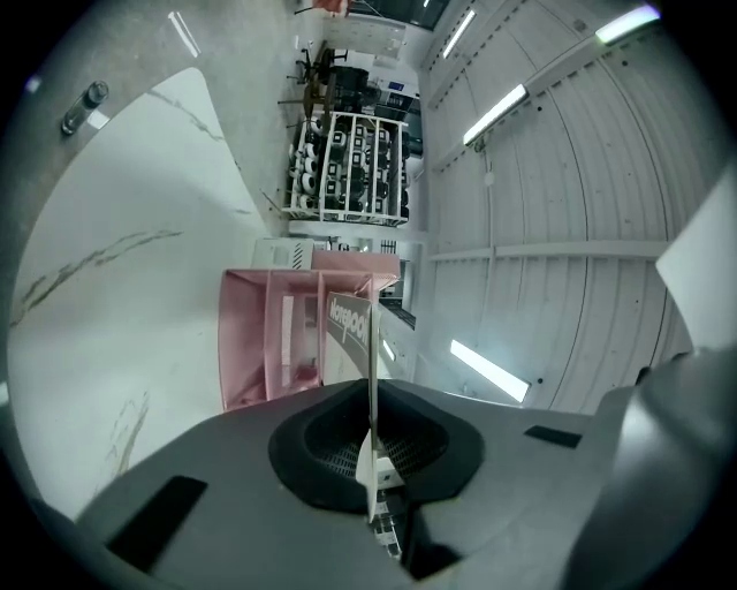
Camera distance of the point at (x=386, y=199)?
111.4 inches.

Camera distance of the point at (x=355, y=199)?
105.8 inches.

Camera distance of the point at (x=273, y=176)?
73.6 inches.

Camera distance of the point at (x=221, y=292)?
8.8 inches.

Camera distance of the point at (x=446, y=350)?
117.2 inches.

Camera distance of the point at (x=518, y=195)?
60.3 inches.

